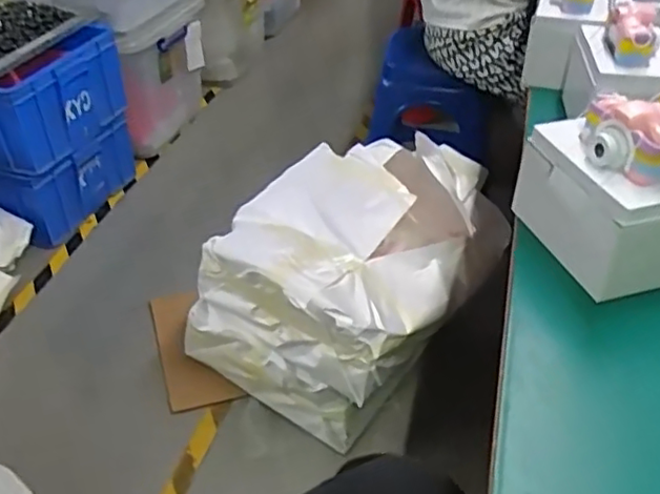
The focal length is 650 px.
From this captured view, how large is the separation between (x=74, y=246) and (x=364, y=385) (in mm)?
1047

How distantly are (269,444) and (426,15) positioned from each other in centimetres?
102.5

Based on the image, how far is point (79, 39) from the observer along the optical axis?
1727mm

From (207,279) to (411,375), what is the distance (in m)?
0.48

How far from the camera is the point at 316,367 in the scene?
119.0cm

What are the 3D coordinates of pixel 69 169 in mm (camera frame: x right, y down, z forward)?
(-715, -212, 1778)

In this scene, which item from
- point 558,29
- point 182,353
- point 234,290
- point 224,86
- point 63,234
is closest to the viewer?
point 558,29

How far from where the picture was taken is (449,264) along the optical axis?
4.165 ft

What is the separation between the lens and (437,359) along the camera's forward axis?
141.1 centimetres

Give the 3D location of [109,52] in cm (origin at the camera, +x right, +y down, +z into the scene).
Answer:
(-63.3, -56.1, 185.7)

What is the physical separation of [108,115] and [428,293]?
1140 millimetres

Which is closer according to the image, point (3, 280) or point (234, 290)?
point (234, 290)

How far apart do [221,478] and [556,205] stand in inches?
37.43

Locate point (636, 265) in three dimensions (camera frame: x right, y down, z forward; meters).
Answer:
(0.254, 0.015, 0.537)

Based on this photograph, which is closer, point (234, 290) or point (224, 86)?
point (234, 290)

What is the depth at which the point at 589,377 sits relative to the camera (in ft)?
1.60

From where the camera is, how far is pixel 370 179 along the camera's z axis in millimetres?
1398

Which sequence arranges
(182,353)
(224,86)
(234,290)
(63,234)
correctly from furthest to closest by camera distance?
1. (224,86)
2. (63,234)
3. (182,353)
4. (234,290)

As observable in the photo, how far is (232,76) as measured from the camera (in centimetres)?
264.6

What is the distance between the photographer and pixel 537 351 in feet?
1.64

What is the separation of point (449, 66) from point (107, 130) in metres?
0.99

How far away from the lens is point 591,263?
549mm

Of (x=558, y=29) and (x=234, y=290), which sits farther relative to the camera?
(x=234, y=290)
